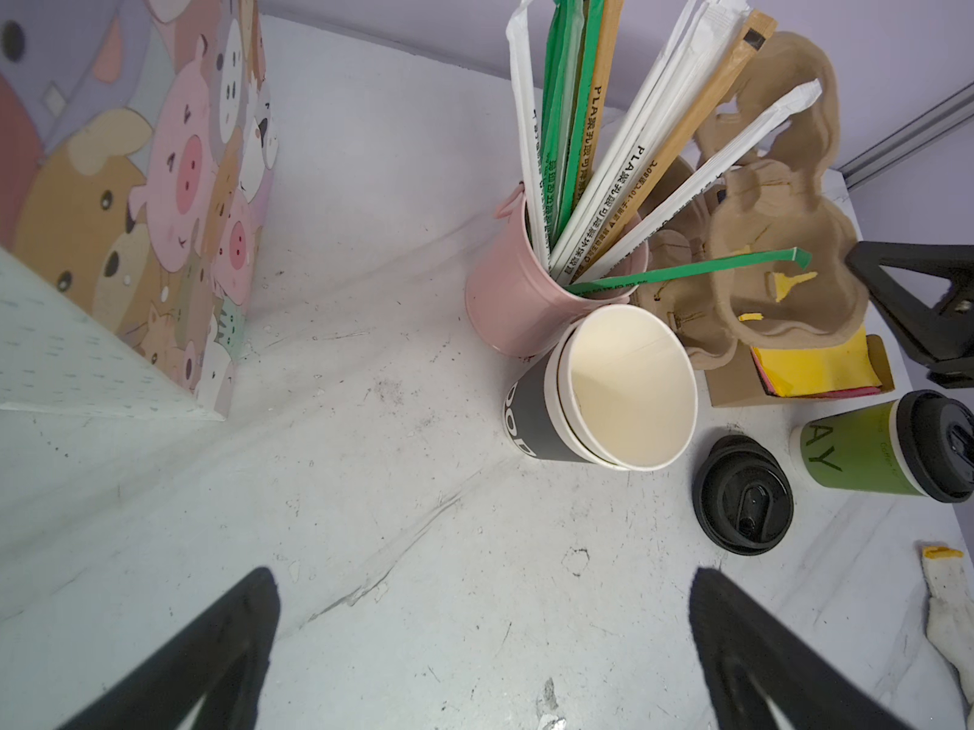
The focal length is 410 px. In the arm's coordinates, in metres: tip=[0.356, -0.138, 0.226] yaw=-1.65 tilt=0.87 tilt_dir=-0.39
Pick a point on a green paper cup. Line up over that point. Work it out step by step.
Green paper cup: at (908, 447)
Where the gripper would land: (385, 544)
Error right in the picture ≈ 0.406 m
Error up in the picture ≈ 0.066 m
Picture right, in the arm's axes = (cos(yaw), sin(yaw)) = (cos(-1.65), sin(-1.65)) = (-0.079, -0.997)
Picture up, in the arm's axes = (-sin(yaw), cos(yaw)) = (0.997, -0.079)
Move = error right × picture right + error up × picture up = 0.406 × (-0.079, -0.997) + 0.066 × (0.997, -0.079) = (0.034, -0.410) m
Goal = tip + move = (0.356, -0.138) + (0.034, -0.410) = (0.390, -0.548) m
Length of the move = √(0.034² + (-0.410)²) = 0.411 m
Already lined up (within 0.02 m)? 0.411 ≥ 0.02, so no
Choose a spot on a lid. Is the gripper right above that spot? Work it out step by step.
Lid: at (741, 497)
Where the gripper would land: (385, 544)
Error right in the picture ≈ 0.300 m
Error up in the picture ≈ 0.031 m
Picture right, in the arm's axes = (cos(yaw), sin(yaw)) = (cos(-1.65), sin(-1.65)) = (-0.079, -0.997)
Picture up, in the arm's axes = (-sin(yaw), cos(yaw)) = (0.997, -0.079)
Move = error right × picture right + error up × picture up = 0.300 × (-0.079, -0.997) + 0.031 × (0.997, -0.079) = (0.007, -0.302) m
Goal = tip + move = (0.356, -0.138) + (0.007, -0.302) = (0.363, -0.440) m
Length of the move = √(0.007² + (-0.302)²) = 0.302 m
Lined up (within 0.02 m)? 0.302 ≥ 0.02, so no
